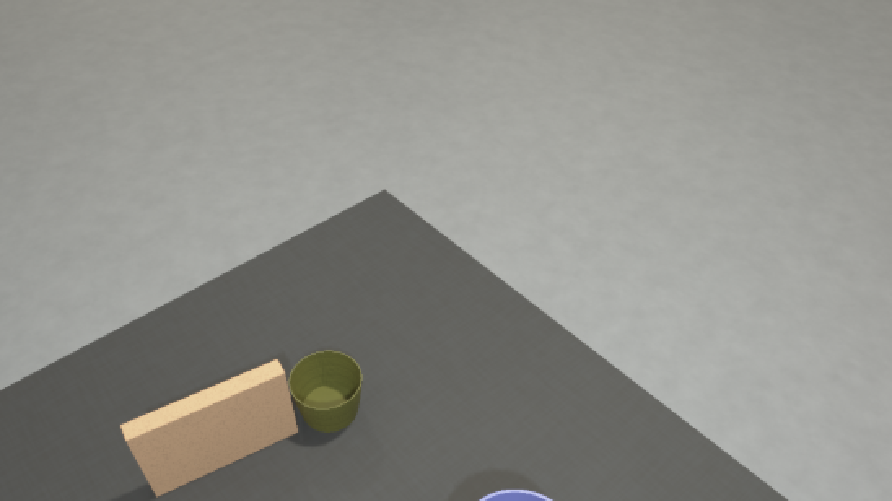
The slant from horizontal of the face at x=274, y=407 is 90 deg.
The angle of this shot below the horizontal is 43 deg.
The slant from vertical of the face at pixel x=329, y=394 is 89 deg.
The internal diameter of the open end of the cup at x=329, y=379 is 7.2 centimeters.
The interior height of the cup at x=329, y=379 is 5.0 centimeters.
